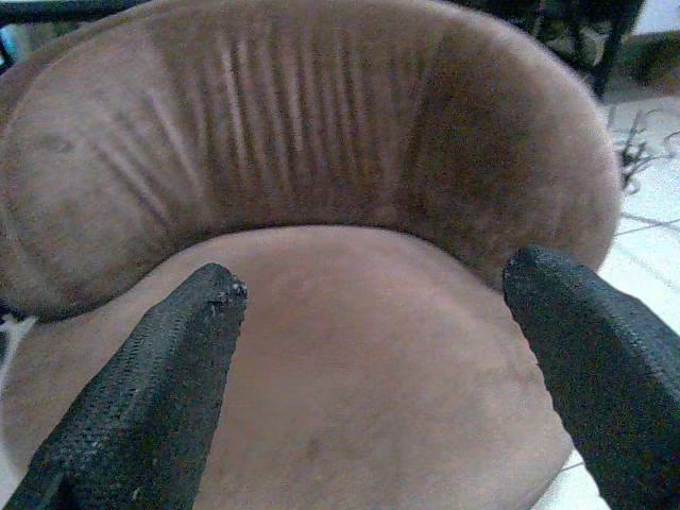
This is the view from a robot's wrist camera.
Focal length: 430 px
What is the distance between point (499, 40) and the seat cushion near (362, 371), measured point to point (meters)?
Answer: 0.505 m
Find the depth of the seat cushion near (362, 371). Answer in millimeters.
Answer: 507 mm
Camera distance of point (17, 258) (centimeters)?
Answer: 53.9 cm
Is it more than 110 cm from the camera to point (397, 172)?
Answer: no
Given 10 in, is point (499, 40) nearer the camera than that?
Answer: no
